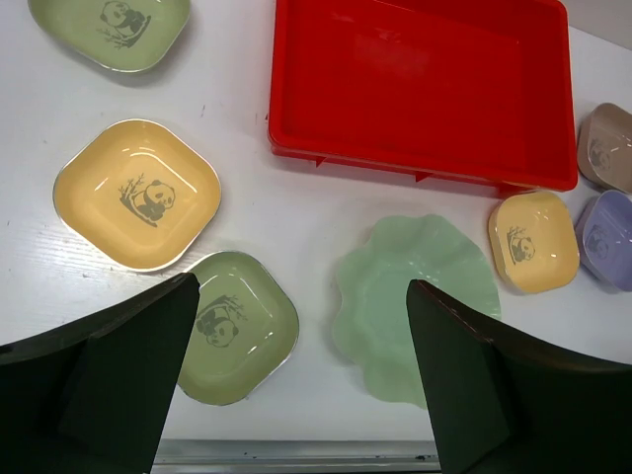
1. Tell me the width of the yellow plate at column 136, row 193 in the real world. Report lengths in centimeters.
14.2
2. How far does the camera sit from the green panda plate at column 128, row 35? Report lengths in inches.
17.6
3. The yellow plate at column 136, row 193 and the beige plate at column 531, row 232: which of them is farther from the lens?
beige plate
